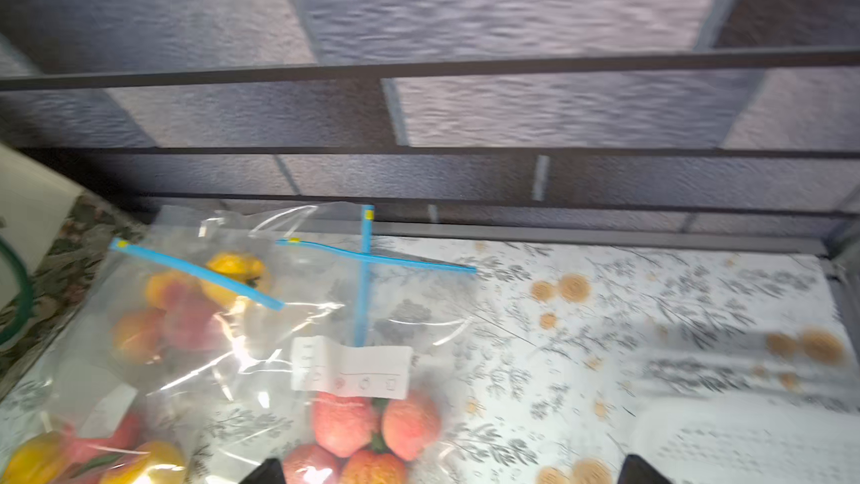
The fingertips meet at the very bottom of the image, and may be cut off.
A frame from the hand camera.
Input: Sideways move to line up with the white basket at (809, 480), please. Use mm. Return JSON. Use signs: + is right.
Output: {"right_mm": 337}
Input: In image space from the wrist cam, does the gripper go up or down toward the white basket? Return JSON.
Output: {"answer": "down"}
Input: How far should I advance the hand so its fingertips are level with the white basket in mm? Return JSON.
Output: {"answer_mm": 145}
